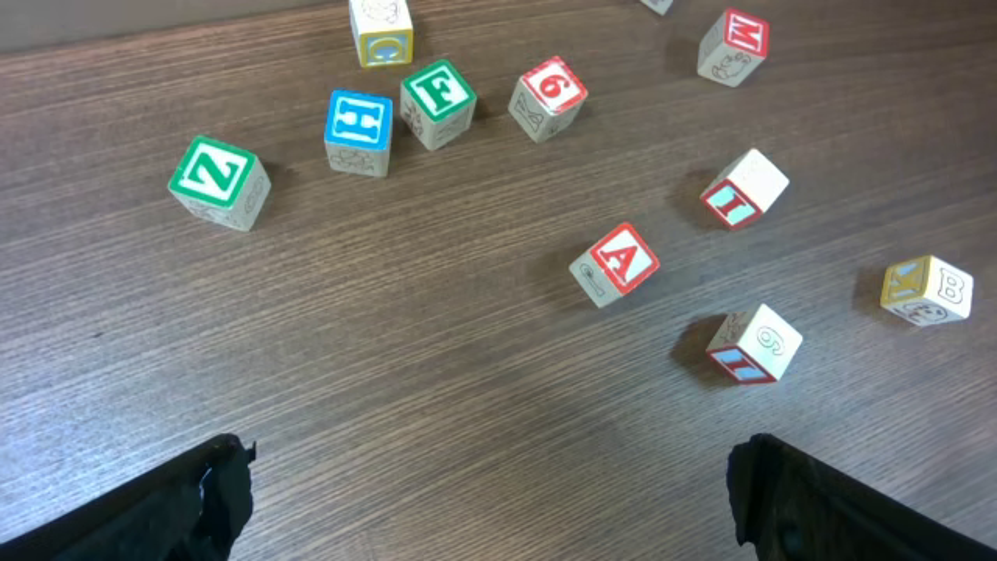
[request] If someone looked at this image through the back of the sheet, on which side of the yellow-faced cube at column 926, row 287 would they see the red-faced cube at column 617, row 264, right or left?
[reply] right
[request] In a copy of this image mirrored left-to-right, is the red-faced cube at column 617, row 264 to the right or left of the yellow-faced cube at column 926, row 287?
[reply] right
